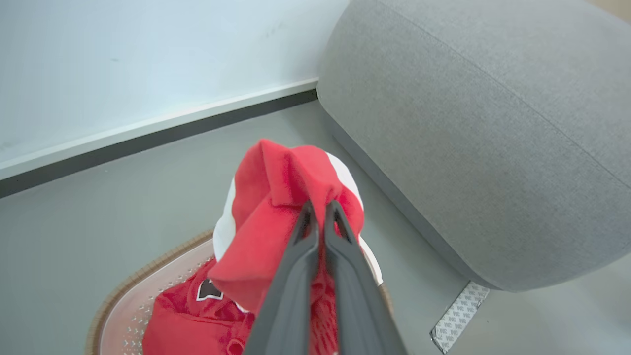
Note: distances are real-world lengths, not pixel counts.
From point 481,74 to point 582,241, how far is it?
0.234m

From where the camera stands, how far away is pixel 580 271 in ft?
0.923

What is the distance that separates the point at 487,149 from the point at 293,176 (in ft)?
1.010

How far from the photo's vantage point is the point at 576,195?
0.841 feet

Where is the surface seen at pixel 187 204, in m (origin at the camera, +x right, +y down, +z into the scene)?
(-0.252, 0.032, 0.467)

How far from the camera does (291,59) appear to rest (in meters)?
0.572

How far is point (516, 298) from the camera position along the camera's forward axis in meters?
0.493

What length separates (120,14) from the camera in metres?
0.333

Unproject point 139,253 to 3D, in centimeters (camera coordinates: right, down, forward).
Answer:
(-30.3, 11.1, 40.3)

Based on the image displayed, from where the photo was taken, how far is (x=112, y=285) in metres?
0.368

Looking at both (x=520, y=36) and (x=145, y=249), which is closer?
(x=520, y=36)

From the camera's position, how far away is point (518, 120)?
28.0 centimetres

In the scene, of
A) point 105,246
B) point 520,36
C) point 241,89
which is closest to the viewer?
point 520,36

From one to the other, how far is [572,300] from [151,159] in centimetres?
98.7

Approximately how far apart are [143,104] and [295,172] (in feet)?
1.638

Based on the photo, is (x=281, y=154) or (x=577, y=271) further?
(x=577, y=271)

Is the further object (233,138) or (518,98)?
(233,138)

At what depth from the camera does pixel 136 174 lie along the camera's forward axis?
1.581 feet

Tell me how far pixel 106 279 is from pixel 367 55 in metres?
0.559

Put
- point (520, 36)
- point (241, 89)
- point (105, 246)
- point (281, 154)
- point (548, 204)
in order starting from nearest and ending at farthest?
1. point (281, 154)
2. point (548, 204)
3. point (520, 36)
4. point (105, 246)
5. point (241, 89)

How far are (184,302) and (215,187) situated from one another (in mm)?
260

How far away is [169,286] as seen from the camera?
11.86 inches

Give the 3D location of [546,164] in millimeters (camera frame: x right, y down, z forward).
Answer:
(267, -28, 268)
